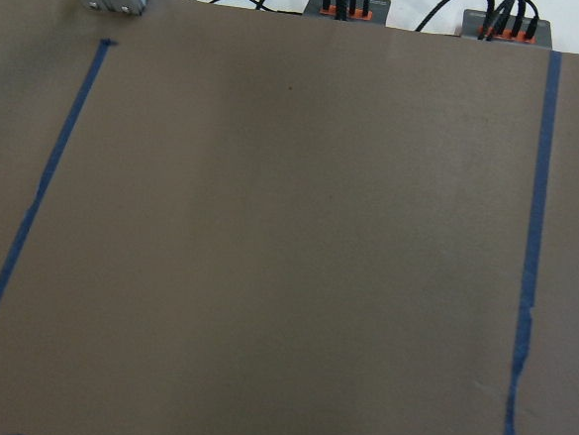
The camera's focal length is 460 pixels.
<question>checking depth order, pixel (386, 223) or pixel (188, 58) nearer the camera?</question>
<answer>Pixel (386, 223)</answer>
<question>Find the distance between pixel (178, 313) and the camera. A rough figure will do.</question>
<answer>About 351 millimetres</answer>
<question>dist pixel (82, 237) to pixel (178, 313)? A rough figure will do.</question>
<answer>About 105 millimetres</answer>
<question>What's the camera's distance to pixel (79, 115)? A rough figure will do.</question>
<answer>About 412 millimetres</answer>
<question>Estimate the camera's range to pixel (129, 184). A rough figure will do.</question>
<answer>About 387 millimetres</answer>
